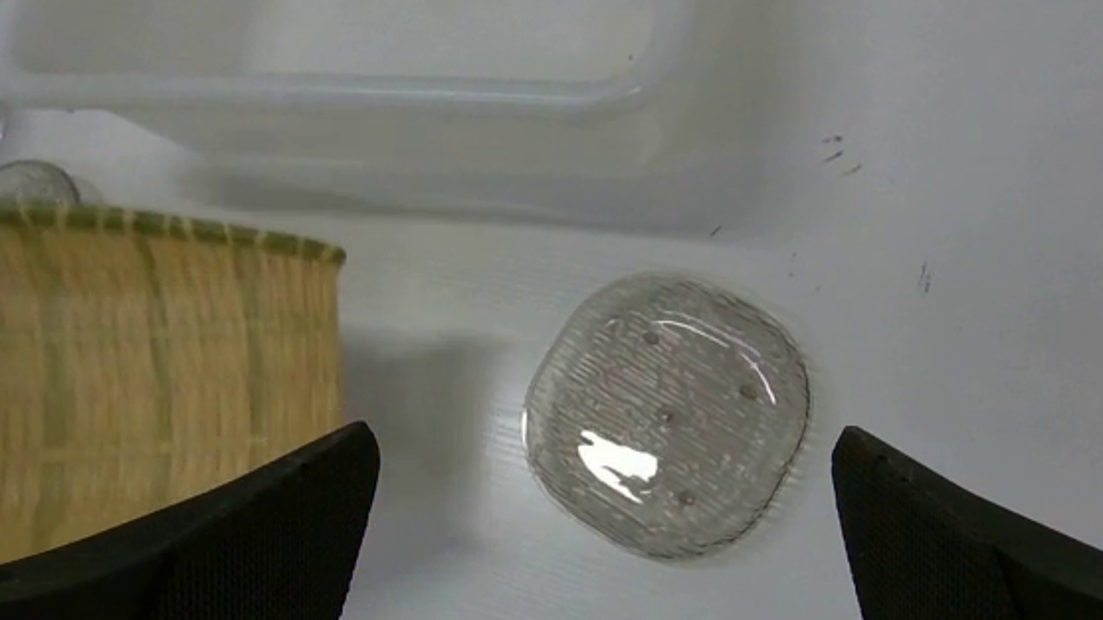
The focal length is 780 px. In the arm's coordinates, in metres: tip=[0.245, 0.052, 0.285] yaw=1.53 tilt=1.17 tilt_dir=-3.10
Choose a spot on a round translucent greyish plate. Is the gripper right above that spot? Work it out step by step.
Round translucent greyish plate: pixel (666, 416)
Where the gripper would land: (724, 525)
Offset right in the picture ≈ -0.029 m
Offset up in the picture ≈ 0.058 m
Picture right, in the arm's axes = (cos(yaw), sin(yaw)) = (cos(1.53), sin(1.53)) = (0.041, 0.999)
Picture up, in the arm's axes = (-sin(yaw), cos(yaw)) = (-0.999, 0.041)
Move = offset right × picture right + offset up × picture up = -0.029 × (0.041, 0.999) + 0.058 × (-0.999, 0.041) = (-0.059, -0.027) m
Goal = tip + move = (0.245, 0.052) + (-0.059, -0.027) = (0.186, 0.025) m
Distance to move = √((-0.059)² + (-0.027)²) = 0.065 m
Lined up (within 0.02 m)? 0.065 ≥ 0.02, so no
